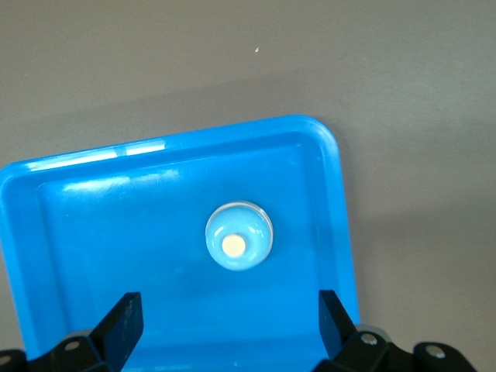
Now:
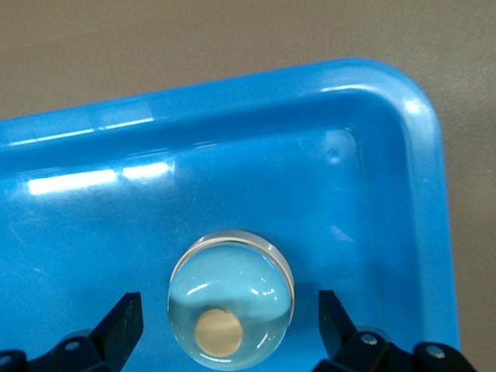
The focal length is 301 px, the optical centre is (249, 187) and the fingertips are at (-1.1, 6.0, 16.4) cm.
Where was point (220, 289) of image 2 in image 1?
[233, 227]
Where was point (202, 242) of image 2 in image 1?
[223, 206]
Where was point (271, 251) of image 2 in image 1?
[260, 211]
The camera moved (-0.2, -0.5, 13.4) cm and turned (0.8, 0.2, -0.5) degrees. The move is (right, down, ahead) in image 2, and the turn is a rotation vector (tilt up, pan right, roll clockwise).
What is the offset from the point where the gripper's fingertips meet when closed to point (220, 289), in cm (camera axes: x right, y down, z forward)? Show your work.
Match in image 1: (233, 227)
Lens distortion: small
Without the rotation = (233, 227) rotated by (-0.8, -0.2, 0.5) degrees = (232, 231)
Disparity in y = 231 − 289 = -58 px
Pixels from centre = 231 − 187 = 44 px
Depth = (focal length × move down − pixels from centre × move ahead) ÷ disparity = (301 × (-0.5) − 44 × 13.4) ÷ (-58) = (-150.5 − 589.6) ÷ (-58) = -740.1 ÷ (-58) = 12.8 cm
Right of the camera = (x − centre x) × depth ÷ focal length = (220 − 249) × 12.8 ÷ 301 = -1.2 cm
Down from the camera = (y − centre y) × depth ÷ focal length = (289 − 187) × 12.8 ÷ 301 = 4.3 cm
Offset = (right, down, depth) − fingertips = (-1.2, 4.3, 12.8) − (-1.1, 6.0, 16.4) = (-0.1, -1.7, -3.6) cm
If I closed now, would that point be between the fingertips? no
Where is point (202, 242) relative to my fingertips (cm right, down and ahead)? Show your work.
Match in image 1: (223, 206)
Lens distortion: small
Without the rotation = (223, 206) rotated by (-0.8, -0.2, 0.5) degrees = (222, 210)
Disparity in y = 210 − 242 = -32 px
Pixels from centre = 210 − 187 = 23 px
Depth = (focal length × move down − pixels from centre × move ahead) ÷ disparity = (301 × (-0.5) − 23 × 13.4) ÷ (-32) = (-150.5 − 308.2) ÷ (-32) = -458.7 ÷ (-32) = 14.3 cm
Right of the camera = (x − centre x) × depth ÷ focal length = (202 − 249) × 14.3 ÷ 301 = -2.2 cm
Down from the camera = (y − centre y) × depth ÷ focal length = (242 − 187) × 14.3 ÷ 301 = 2.6 cm
Offset = (right, down, depth) − fingertips = (-2.2, 2.6, 14.3) − (-1.1, 6.0, 16.4) = (-1.1, -3.4, -2.1) cm
If I closed now, would that point be between the fingertips? no
